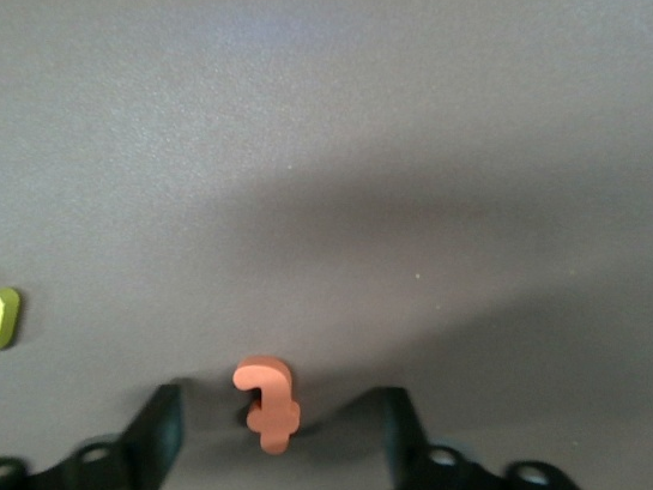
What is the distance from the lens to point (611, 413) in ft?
0.50

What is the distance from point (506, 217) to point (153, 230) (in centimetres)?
11.1

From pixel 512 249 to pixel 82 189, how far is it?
5.43 inches

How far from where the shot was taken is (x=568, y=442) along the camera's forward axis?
155 millimetres

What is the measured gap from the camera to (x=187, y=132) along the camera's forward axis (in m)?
0.14

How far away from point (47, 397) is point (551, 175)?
0.18 meters

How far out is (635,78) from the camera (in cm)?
13.8

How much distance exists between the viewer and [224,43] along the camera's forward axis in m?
0.14

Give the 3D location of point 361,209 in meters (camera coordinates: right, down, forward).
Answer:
(0.011, -0.011, 0.145)

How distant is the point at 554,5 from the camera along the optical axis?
0.446ft

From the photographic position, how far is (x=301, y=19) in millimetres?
138

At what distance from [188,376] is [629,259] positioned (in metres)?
0.15

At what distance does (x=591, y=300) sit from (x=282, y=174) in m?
0.11

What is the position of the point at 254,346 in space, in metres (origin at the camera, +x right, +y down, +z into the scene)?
(-0.024, 0.033, 0.152)

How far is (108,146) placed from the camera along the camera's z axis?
144 mm

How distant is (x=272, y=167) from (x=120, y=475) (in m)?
0.09

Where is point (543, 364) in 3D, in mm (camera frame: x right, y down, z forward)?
(70, 39, 152)

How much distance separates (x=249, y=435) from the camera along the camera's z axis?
15.7cm
